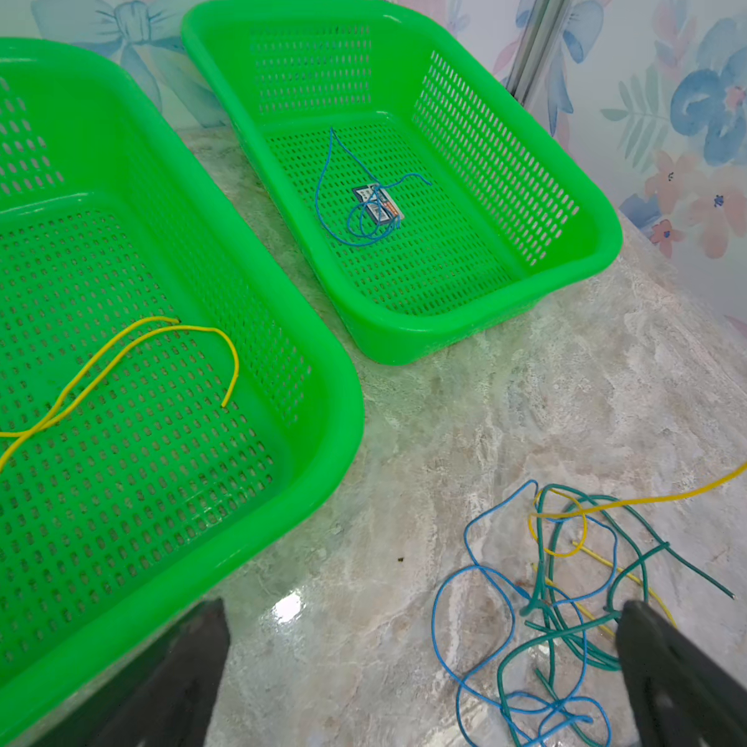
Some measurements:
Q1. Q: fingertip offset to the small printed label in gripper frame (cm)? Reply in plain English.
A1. 4.1 cm to the left, 3.8 cm up and 40.0 cm forward in the hand's frame.

